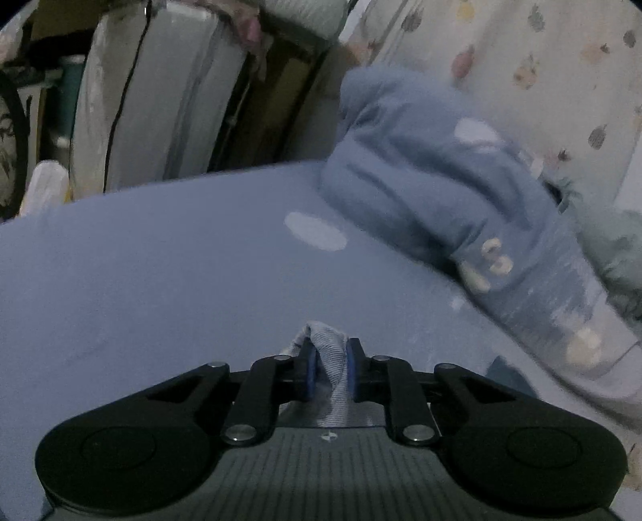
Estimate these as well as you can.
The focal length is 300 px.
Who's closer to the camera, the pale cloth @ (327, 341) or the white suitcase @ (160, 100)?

the pale cloth

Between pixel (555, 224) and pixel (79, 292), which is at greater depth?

pixel (555, 224)

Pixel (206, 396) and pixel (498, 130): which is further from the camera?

pixel (498, 130)

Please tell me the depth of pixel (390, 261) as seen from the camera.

39.1 cm

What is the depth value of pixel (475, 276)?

40.6 cm

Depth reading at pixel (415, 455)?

5.1 cm

